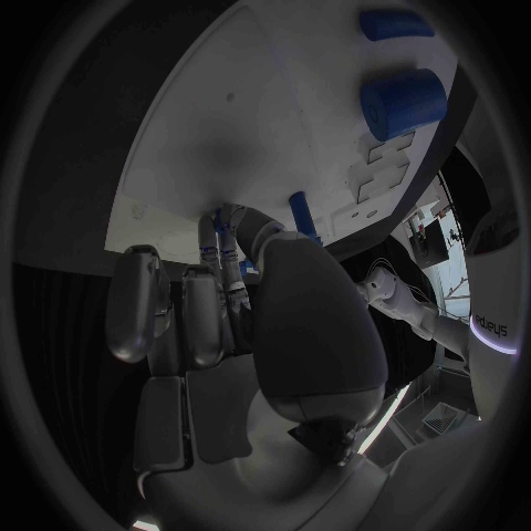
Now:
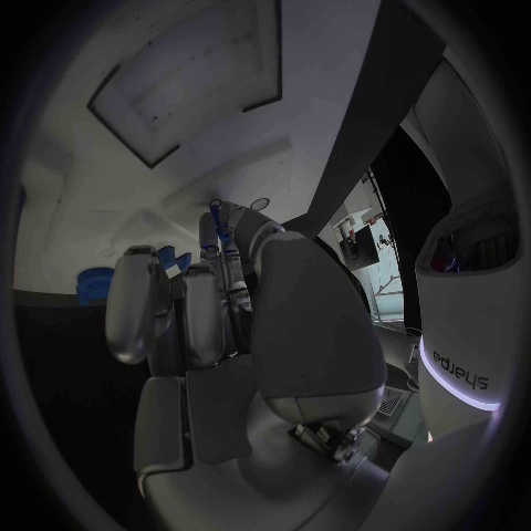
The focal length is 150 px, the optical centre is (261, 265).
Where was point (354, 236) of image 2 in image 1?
[424, 231]
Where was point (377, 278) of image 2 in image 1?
[448, 278]
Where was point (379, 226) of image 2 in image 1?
[449, 219]
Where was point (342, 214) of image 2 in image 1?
[412, 209]
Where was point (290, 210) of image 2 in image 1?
[382, 215]
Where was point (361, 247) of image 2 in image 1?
[430, 243]
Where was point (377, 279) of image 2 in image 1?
[448, 279]
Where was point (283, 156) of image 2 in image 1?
[389, 192]
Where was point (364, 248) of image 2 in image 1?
[434, 244]
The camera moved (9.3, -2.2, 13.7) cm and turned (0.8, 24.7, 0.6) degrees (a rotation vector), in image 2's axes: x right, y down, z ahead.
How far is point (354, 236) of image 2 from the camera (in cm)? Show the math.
Same point in image 1: (424, 231)
Lens distortion: too large to triangulate
Estimated depth ~ 159.7 cm
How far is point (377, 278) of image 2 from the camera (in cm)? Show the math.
Same point in image 1: (448, 278)
Lens distortion: too large to triangulate
Estimated depth ~ 309.5 cm
